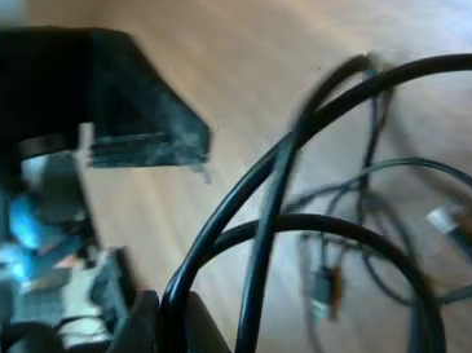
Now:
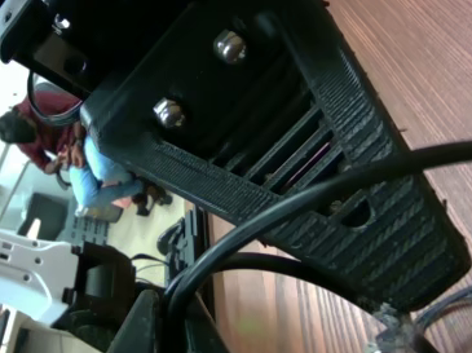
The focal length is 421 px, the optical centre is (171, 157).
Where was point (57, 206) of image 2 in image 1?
[0, 290]
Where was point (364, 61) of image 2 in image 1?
[205, 71]
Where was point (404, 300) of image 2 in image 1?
on the gripper
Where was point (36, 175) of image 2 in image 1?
out of view
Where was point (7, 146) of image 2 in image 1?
out of view
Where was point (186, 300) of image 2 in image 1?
on the gripper
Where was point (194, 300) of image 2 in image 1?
on the gripper
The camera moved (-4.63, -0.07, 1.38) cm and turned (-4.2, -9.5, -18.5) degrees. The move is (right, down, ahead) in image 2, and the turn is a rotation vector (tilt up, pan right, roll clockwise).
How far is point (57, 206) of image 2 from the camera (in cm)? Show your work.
In image 1: (0, 290)
Lens distortion: small
Corrected for the turn = (0, 290) rotated by (4.2, 9.5, 18.5) degrees = (52, 205)
Parallax in x = 52 - 57 = -5 px, too small to triangulate
Estimated depth ≈ 346.3 cm
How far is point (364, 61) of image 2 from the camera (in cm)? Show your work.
In image 1: (205, 71)
Lens distortion: small
Corrected for the turn = (205, 71) rotated by (4.2, 9.5, 18.5) degrees = (309, 63)
Parallax in x = 309 - 364 = -55 px
Pixels from centre = 309 - 171 = 138 px
Depth = (focal length * move right - pixels from centre * move ahead) / parallax = (421 * (-4.63) - 138 * 1.38) / (-55) = (-1949.23 - 190.44) / (-55) = -2139.67 / (-55) = 38.9 cm
